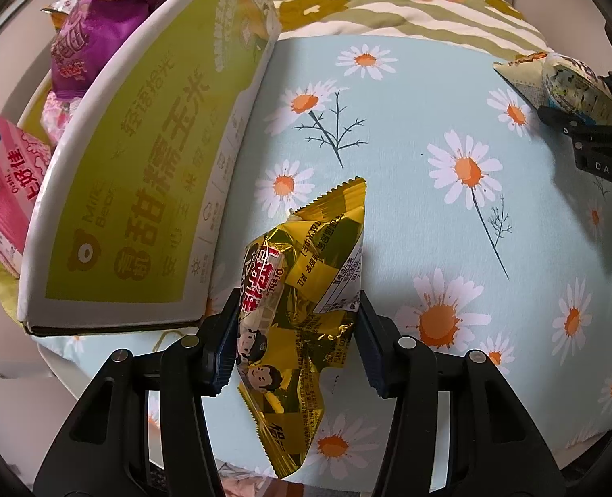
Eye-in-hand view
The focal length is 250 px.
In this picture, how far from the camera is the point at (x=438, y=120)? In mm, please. 150 mm
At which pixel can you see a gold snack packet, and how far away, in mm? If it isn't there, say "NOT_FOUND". (x=305, y=307), 92 mm
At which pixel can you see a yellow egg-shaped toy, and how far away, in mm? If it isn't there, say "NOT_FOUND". NOT_FOUND
